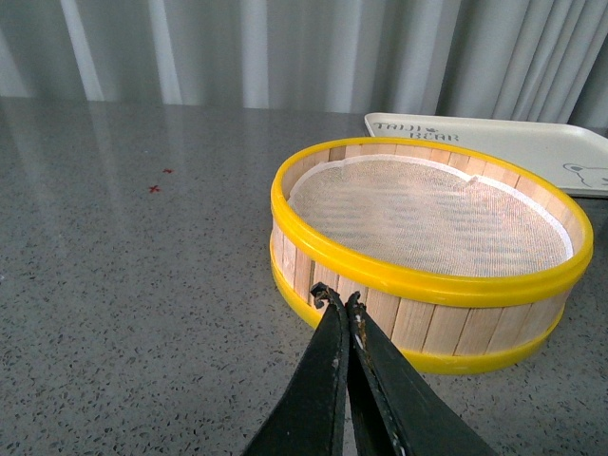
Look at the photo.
Query: Looking at this photo, what's the depth of pixel x=240, y=227?
Result: about 34 centimetres
Query: Looking at this photo, what's the depth of pixel x=17, y=332?
Result: about 23 centimetres
Query: Looking at this photo, what's the depth of pixel x=275, y=363?
Result: about 22 centimetres
Query: Looking at this photo, what's the depth of pixel x=233, y=142?
Result: about 54 centimetres
Query: Looking at this photo, what's the depth of pixel x=72, y=114?
Result: about 63 centimetres
Query: Looking at this photo, what's the depth of pixel x=67, y=38?
Result: about 64 centimetres
Query: Camera-to-pixel x=206, y=76 range?
Result: about 67 centimetres
